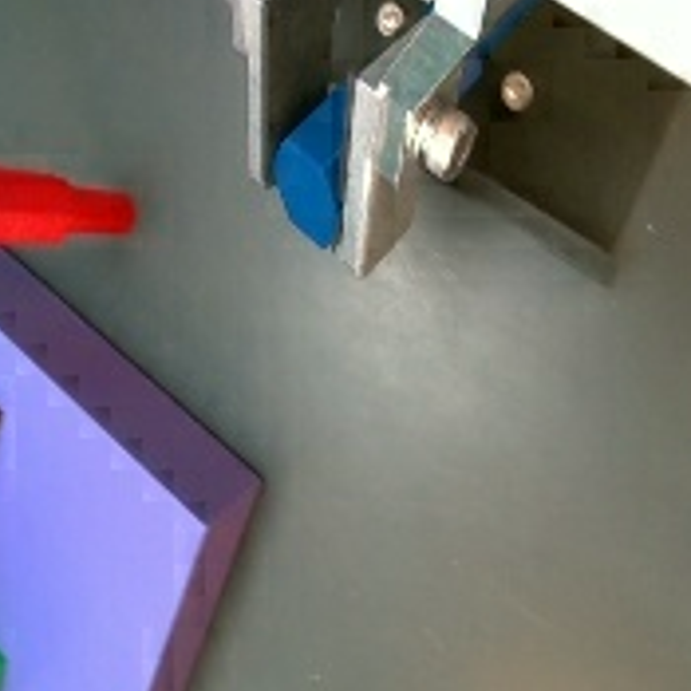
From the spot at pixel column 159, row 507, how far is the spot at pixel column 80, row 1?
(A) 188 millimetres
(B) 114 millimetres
A

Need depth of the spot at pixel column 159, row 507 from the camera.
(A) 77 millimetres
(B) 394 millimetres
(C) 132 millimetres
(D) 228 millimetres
D

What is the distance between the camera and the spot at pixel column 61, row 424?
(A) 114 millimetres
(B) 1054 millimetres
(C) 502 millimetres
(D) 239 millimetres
D

